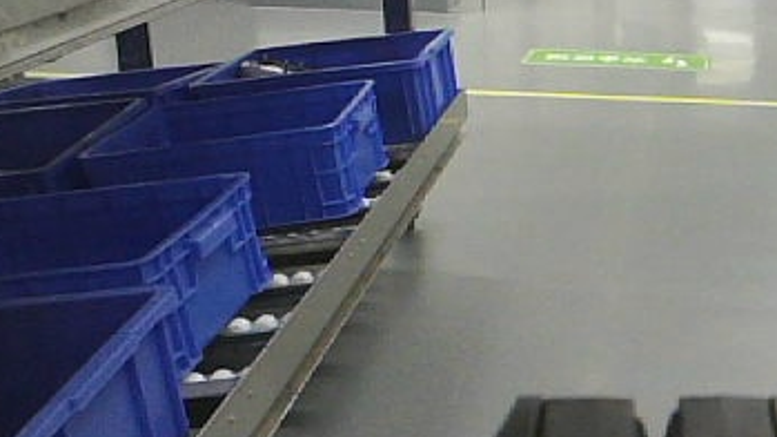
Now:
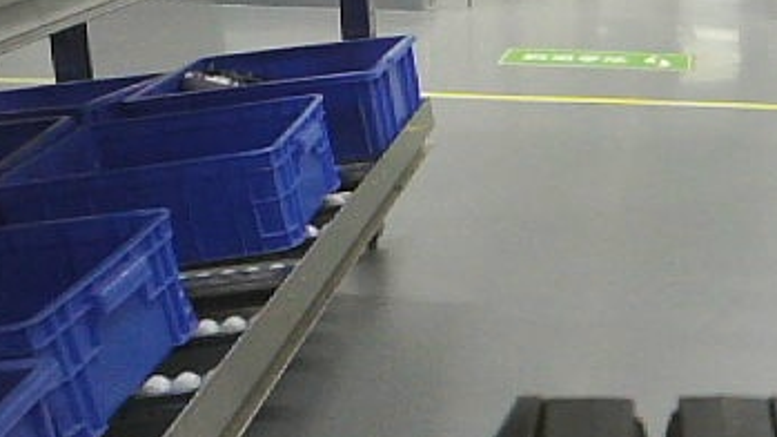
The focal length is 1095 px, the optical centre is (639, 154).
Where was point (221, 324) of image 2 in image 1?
[291, 278]
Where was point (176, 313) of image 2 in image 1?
[255, 264]
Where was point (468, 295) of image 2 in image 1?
[500, 271]
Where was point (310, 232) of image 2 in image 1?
[364, 203]
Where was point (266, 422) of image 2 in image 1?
[319, 379]
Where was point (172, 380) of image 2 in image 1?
[253, 321]
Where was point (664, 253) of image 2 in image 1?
[683, 236]
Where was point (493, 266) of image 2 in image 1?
[522, 246]
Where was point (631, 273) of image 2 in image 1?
[652, 253]
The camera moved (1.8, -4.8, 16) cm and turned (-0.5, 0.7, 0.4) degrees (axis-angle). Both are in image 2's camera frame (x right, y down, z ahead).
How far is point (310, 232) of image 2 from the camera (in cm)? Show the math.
Same point in image 1: (364, 203)
Lens distortion: small
Corrected for the turn = (364, 203) rotated by (0.5, -0.7, -0.4) degrees = (350, 196)
Disparity in x = 350 - 310 = 40 px
Pixels from centre = 350 - 639 = -289 px
Depth = (focal length · move right - pixels from centre · move ahead) / disparity = (1095 · 1.8 - (-289) · 16) / 40 = (1971 - (-4624)) / 40 = 6595 / 40 = 164.9 cm
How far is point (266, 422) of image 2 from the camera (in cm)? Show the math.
Same point in image 1: (319, 379)
Lens distortion: small
Corrected for the turn = (319, 379) rotated by (0.5, -0.7, -0.4) degrees = (307, 372)
Disparity in y = 372 - 422 = -50 px
Pixels from centre = 372 - 154 = 218 px
Depth = (focal length · move down - pixels from centre · move ahead) / disparity = (1095 · (-4.8) - 218 · 16) / (-50) = (-5256 - 3488) / (-50) = -8744 / (-50) = 174.9 cm
